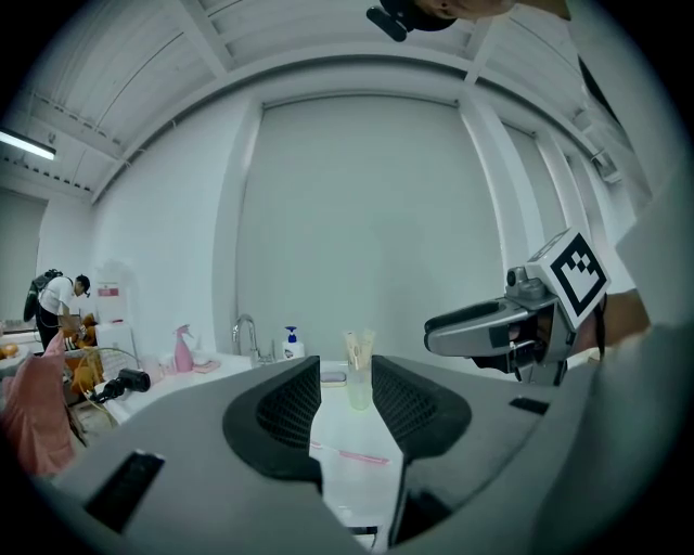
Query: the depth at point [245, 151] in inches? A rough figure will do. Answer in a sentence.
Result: From the lens, point [245, 151] is about 32 inches away.
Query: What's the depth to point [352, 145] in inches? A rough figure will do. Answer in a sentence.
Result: The camera is separated from point [352, 145] by 32 inches.
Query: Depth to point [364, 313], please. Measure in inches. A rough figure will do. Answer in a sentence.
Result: The camera is separated from point [364, 313] by 30 inches.
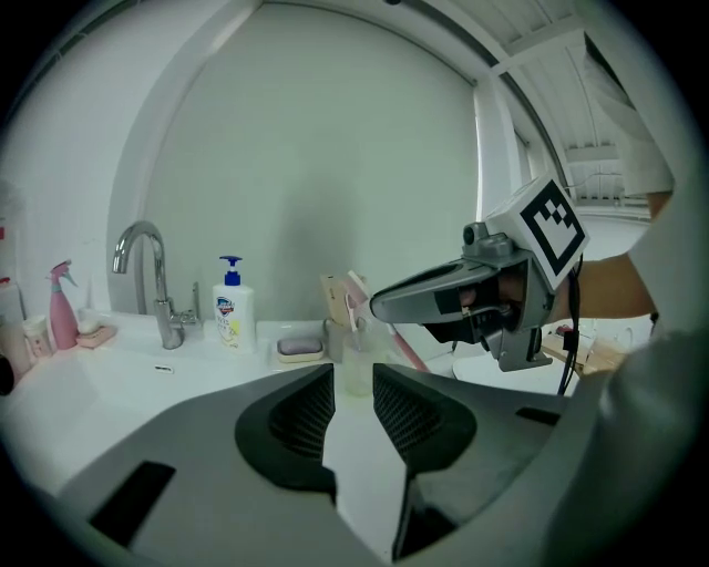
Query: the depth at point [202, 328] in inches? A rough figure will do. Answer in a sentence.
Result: From the lens, point [202, 328] is about 12 inches away.
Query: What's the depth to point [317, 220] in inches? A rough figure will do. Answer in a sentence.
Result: The camera is separated from point [317, 220] by 20 inches.
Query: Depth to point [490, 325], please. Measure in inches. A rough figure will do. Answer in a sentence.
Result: The camera is separated from point [490, 325] by 5 inches.
